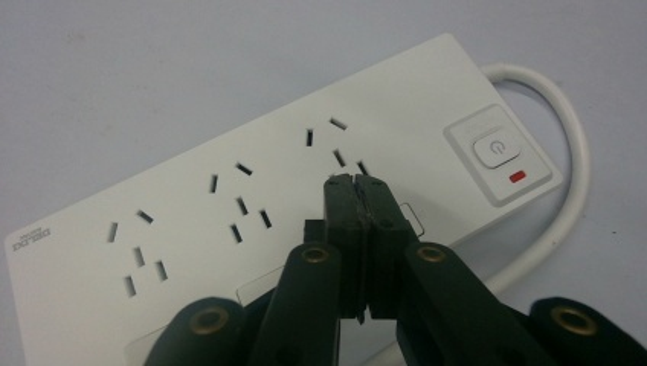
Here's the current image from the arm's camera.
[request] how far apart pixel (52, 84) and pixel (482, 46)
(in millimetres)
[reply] 245 millimetres.
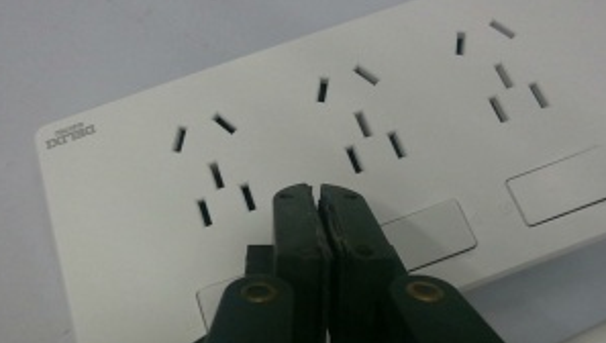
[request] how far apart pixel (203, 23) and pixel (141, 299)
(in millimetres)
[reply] 108 millimetres.
